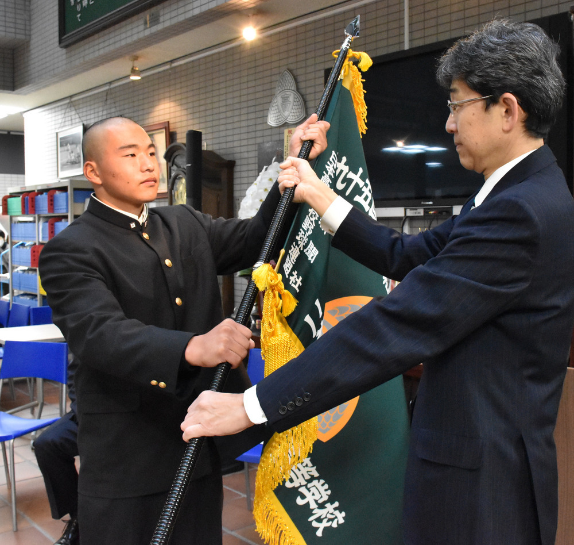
How far away from the viewer does the eyeglasses located at column 462, row 102 sit, in metres? Digits only.
=> 1.85
